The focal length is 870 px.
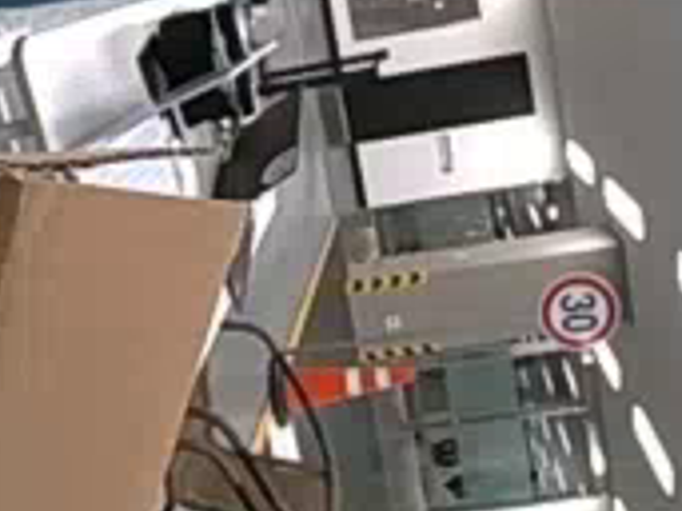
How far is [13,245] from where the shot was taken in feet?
0.996

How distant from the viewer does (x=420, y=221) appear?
26.994 feet

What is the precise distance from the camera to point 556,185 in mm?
8189

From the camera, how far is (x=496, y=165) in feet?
26.680

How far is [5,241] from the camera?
303mm
